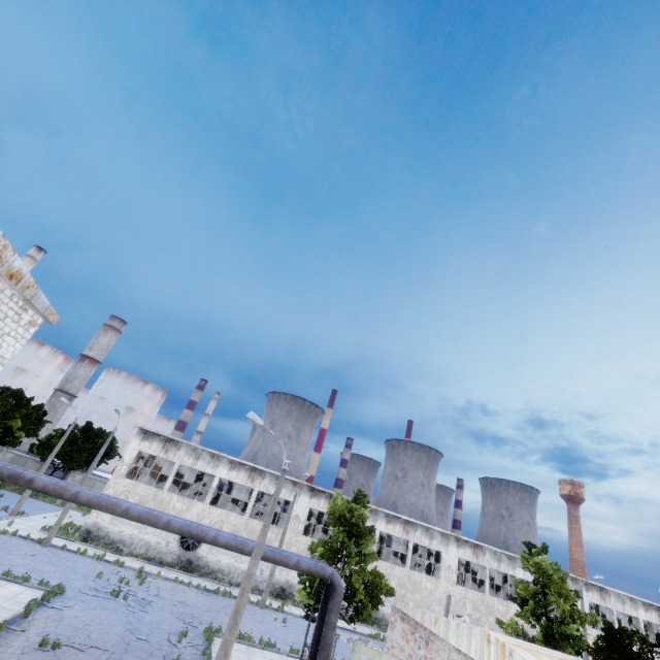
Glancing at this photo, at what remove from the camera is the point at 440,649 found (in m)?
11.2

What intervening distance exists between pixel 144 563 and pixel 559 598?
103 feet

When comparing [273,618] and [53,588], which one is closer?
[53,588]

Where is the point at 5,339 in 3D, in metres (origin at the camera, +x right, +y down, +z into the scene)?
(-12.31, 0.37, 12.52)

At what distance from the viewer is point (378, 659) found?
11.3 m

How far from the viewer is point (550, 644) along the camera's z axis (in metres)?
19.6

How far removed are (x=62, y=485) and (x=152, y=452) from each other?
64.2ft

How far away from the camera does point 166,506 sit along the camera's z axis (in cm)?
3089

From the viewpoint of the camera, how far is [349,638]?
26.1 meters

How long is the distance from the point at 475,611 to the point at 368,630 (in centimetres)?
1322

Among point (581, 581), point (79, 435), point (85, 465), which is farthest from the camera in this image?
point (79, 435)

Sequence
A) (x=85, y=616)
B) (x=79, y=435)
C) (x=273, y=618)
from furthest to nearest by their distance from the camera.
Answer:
1. (x=79, y=435)
2. (x=273, y=618)
3. (x=85, y=616)

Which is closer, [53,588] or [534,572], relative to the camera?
[53,588]

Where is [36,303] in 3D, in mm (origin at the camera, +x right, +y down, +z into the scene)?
(-11447, -1026, 12875)

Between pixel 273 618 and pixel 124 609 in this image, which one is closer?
pixel 124 609

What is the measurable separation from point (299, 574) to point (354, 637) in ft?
51.4

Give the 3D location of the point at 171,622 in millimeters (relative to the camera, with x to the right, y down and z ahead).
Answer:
(-9024, 16667, 18812)

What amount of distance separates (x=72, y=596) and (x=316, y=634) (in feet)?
44.4

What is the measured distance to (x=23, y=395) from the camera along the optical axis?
129ft

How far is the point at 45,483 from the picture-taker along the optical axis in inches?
558

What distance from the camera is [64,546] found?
24.6 m

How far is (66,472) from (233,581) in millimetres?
34250

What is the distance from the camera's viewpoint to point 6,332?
1243cm
